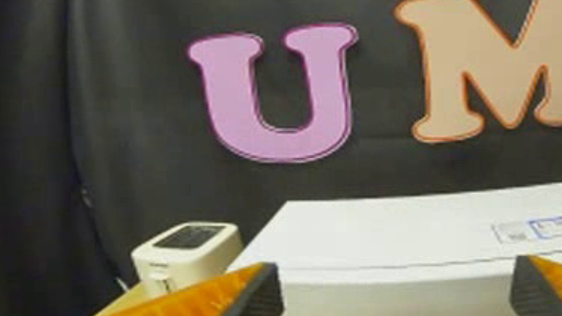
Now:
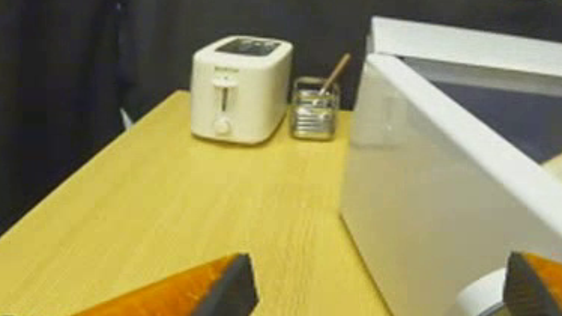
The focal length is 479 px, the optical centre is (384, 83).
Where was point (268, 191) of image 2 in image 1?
out of view
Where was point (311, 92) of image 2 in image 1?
hidden
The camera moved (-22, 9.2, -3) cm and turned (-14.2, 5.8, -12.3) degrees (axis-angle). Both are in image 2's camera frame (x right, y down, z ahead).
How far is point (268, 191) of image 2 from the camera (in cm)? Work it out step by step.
Match in image 1: out of view, so can't triangulate
Depth: about 56.1 cm
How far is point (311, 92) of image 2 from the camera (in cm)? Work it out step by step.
Match in image 1: hidden, so can't triangulate
Depth: about 77.9 cm
